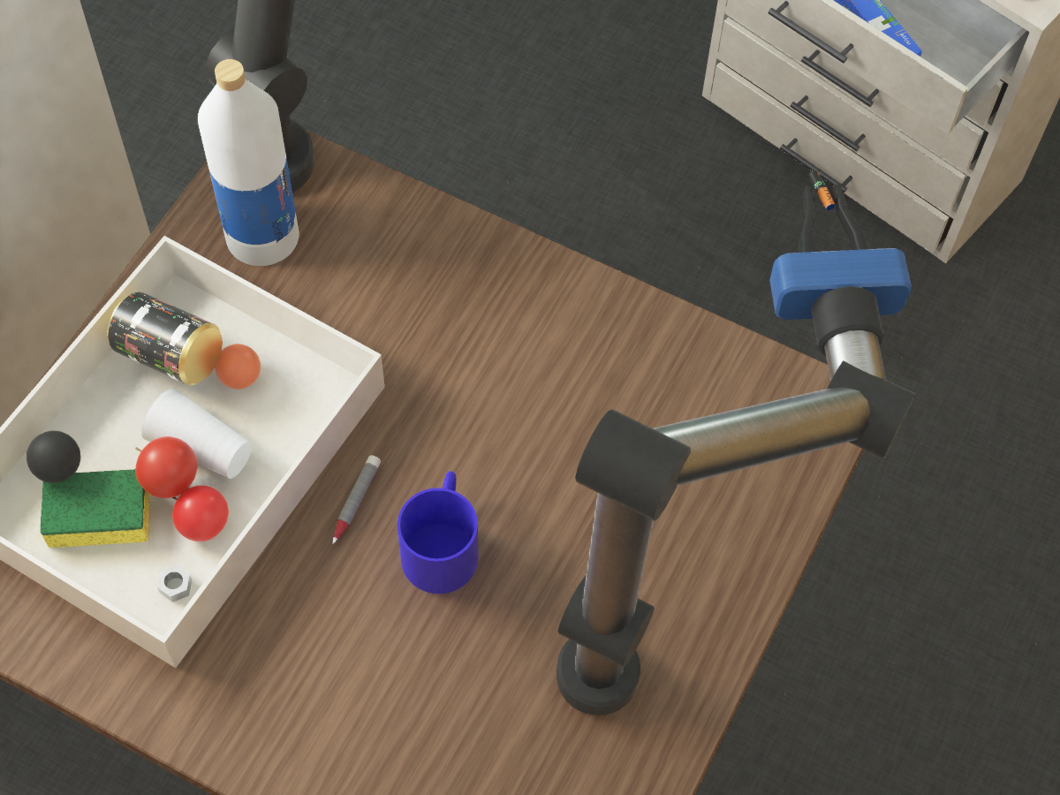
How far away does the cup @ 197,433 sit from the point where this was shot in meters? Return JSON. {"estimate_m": 1.93}
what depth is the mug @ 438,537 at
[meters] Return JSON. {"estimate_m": 1.94}
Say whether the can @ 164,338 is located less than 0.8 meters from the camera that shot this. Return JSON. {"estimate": false}
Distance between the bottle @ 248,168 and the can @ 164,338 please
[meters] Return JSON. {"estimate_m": 0.21}
